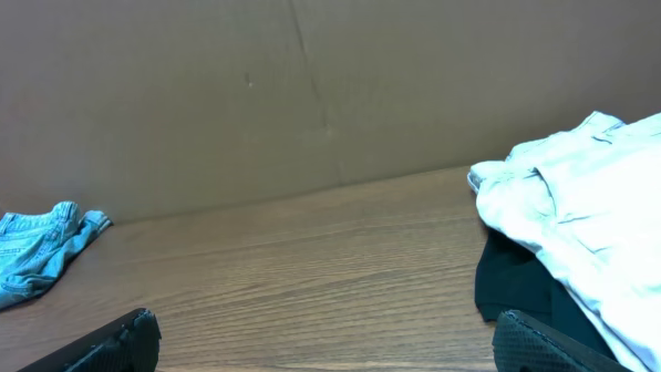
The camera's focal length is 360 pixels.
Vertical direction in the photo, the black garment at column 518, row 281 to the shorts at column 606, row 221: up.
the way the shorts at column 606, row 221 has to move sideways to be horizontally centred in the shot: left.
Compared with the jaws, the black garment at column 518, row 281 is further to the right in the image.
